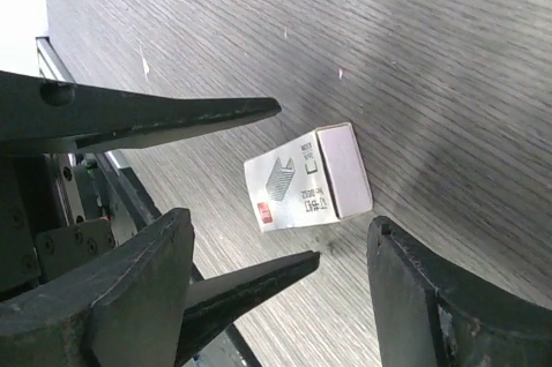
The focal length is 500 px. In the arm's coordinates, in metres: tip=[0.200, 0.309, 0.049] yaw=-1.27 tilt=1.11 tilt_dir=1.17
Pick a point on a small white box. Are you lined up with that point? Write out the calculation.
Small white box: at (307, 177)
Going straight down, the gripper lands at: (339, 208)
Error right in the picture ≈ -0.015 m
Error up in the picture ≈ 0.008 m
Picture right, in the arm's axes = (cos(yaw), sin(yaw)) = (cos(-1.27), sin(-1.27)) = (0.296, -0.955)
Picture up, in the arm's axes = (-sin(yaw), cos(yaw)) = (0.955, 0.296)
Move = error right × picture right + error up × picture up = -0.015 × (0.296, -0.955) + 0.008 × (0.955, 0.296) = (0.003, 0.017) m
New position = tip + move = (0.200, 0.309) + (0.003, 0.017) = (0.203, 0.326) m
Length of the move = √(0.003² + 0.017²) = 0.017 m
Lined up (within 0.02 m)? 0.017 < 0.02, so yes
